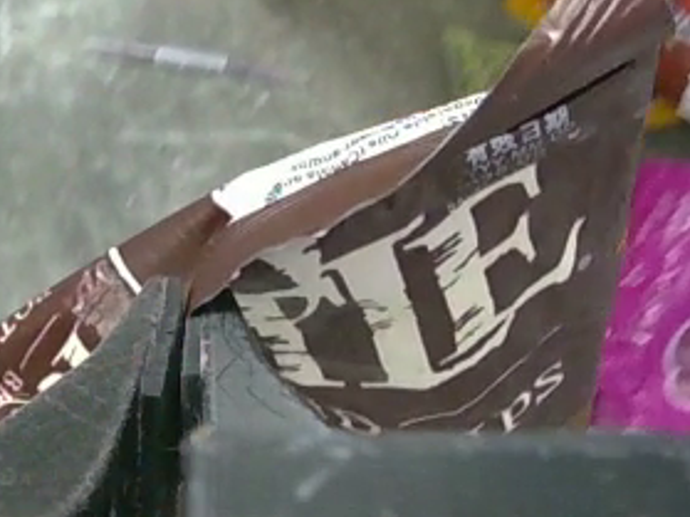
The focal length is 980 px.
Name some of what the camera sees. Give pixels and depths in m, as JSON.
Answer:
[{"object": "brown snack packet", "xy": [508, 263], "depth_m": 0.165}]

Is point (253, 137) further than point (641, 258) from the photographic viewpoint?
Yes

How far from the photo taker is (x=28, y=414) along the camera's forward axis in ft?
0.30

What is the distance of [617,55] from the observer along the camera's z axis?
0.523 feet

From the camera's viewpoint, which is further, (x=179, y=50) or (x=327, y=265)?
(x=179, y=50)

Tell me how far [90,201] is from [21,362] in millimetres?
452

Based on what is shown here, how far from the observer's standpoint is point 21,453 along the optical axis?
8.0 cm

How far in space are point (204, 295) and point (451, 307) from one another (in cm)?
4.5

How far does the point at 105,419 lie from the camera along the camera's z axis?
8.9cm

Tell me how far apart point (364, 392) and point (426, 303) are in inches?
0.72

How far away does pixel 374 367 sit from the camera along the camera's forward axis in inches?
6.38

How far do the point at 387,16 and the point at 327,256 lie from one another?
1.589ft

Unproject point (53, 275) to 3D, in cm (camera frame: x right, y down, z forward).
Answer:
(-17.4, 1.1, 56.7)

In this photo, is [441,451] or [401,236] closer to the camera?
[441,451]

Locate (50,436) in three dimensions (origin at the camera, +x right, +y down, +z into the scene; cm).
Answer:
(-2.6, 1.6, 8.5)

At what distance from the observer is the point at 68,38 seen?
2.079ft

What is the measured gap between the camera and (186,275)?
15.6cm

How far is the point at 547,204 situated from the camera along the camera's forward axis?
0.16m
